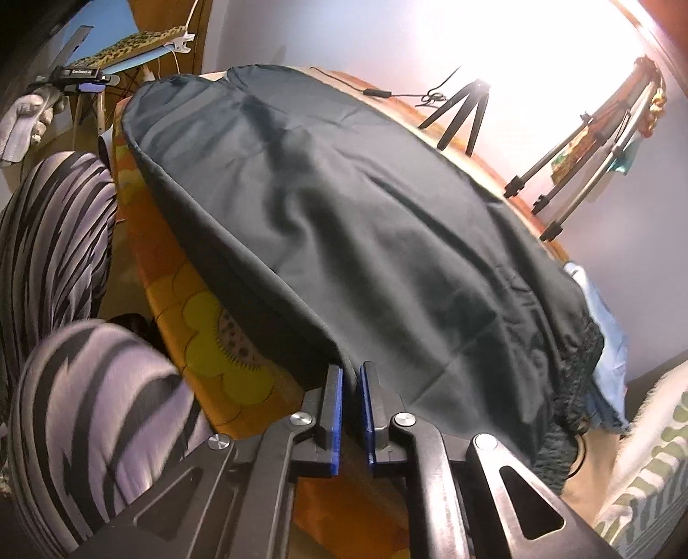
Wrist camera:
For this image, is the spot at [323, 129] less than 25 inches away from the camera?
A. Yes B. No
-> A.
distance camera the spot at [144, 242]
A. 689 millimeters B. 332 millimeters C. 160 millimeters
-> C.
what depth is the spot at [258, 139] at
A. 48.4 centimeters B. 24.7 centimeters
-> B.
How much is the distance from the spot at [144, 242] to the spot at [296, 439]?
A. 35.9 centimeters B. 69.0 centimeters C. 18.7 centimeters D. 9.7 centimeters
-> C.
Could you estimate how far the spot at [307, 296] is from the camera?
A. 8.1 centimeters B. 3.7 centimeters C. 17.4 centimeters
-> C.
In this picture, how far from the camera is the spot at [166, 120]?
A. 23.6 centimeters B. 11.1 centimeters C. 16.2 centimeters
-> A.
